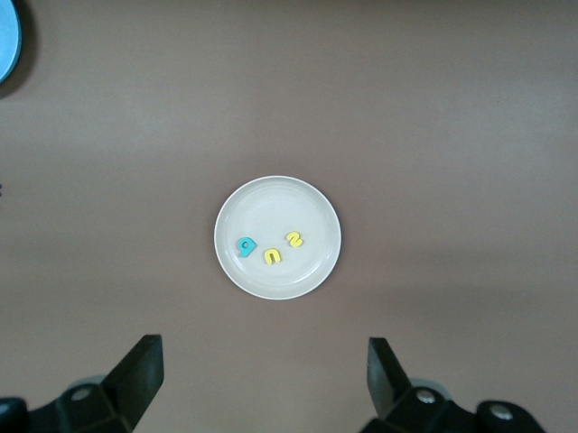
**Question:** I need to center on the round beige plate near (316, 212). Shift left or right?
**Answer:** right

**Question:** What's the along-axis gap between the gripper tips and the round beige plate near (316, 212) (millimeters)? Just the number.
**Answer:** 394

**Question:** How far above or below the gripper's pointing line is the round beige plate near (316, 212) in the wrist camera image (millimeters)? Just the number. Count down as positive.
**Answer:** -23

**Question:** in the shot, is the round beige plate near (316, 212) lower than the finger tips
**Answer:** no

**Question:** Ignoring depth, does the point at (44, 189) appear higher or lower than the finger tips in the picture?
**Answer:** higher

